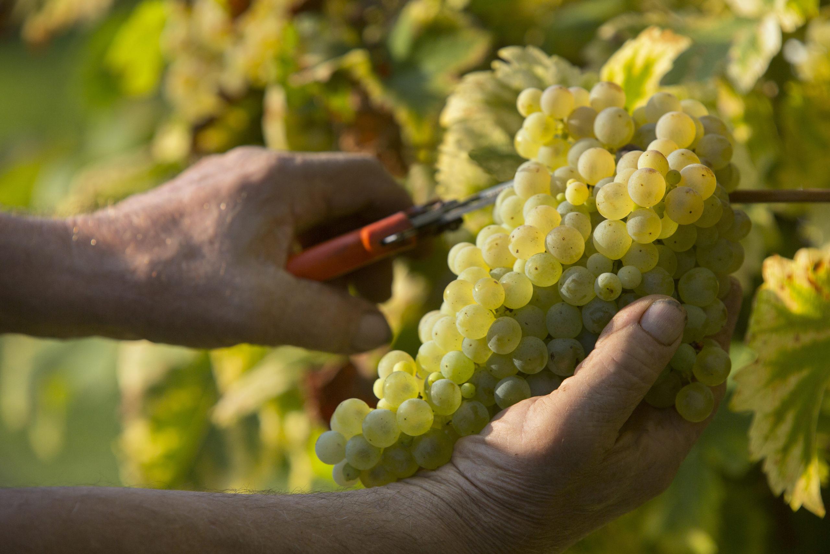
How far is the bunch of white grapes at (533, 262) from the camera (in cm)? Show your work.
Edge pixels: (613, 81), (378, 486)
Physical size ~ 17.4 cm
Apparent size = sqrt((613 - 378)**2 + (486 - 81)**2) = 468 px
Focal length ~ 2900 px
Depth = focal length * physical size / apparent size = 2900 * 17.4 / 468 = 107.8 cm
